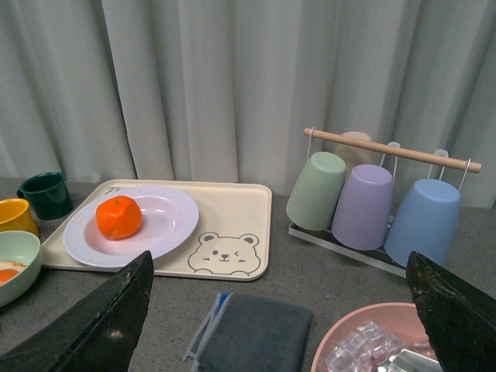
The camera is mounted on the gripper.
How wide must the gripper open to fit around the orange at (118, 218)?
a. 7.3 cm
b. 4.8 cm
a.
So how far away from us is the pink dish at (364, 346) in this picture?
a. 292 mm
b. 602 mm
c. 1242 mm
a.
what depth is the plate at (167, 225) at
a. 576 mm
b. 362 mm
a.
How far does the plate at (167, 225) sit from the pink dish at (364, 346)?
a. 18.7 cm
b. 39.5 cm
b.
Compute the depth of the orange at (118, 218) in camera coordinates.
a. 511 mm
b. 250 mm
a.
